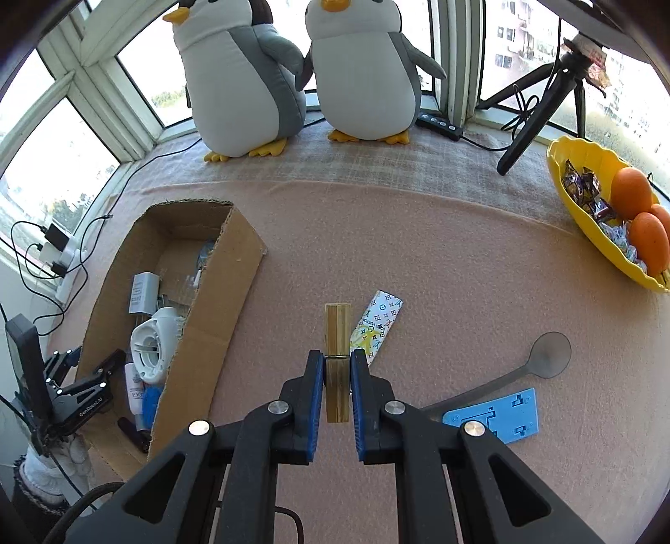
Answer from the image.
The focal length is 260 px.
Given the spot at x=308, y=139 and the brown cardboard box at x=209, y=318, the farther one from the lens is the spot at x=308, y=139.
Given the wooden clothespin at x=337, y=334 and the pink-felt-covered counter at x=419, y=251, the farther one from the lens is the pink-felt-covered counter.
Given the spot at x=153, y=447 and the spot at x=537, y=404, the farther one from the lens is the spot at x=537, y=404.
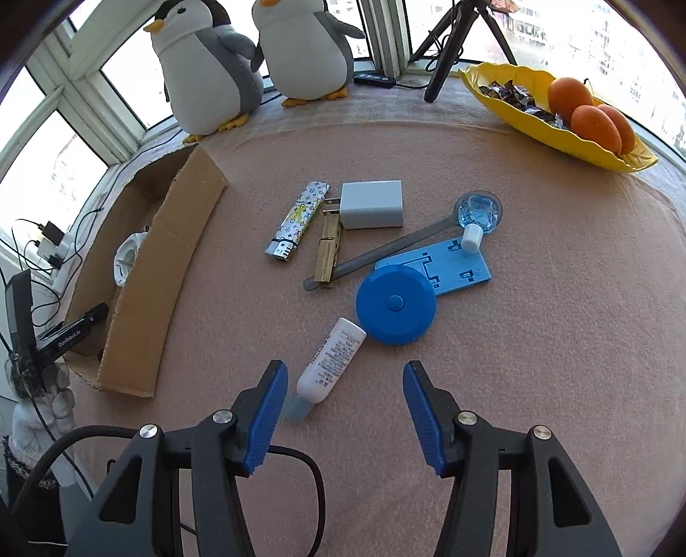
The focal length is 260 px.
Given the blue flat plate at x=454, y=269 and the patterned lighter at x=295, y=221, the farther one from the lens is the patterned lighter.
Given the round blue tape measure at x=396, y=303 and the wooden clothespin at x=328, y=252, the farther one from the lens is the wooden clothespin.
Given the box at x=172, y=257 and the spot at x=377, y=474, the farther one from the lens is the box at x=172, y=257.
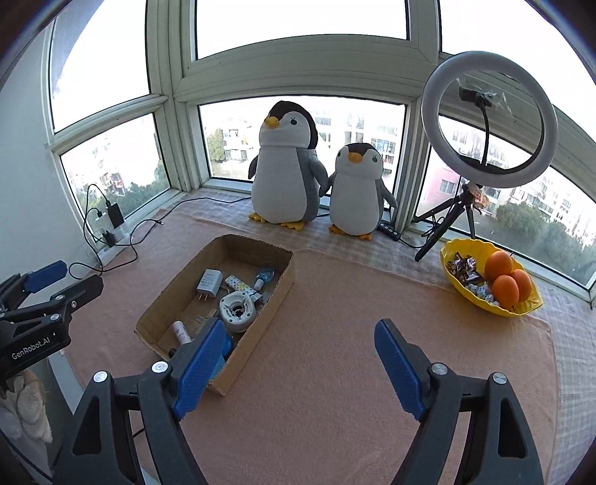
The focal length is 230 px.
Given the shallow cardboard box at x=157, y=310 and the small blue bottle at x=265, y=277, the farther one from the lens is the small blue bottle.
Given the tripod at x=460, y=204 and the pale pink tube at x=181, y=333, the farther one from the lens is the tripod.
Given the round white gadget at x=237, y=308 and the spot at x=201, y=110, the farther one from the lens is the spot at x=201, y=110.
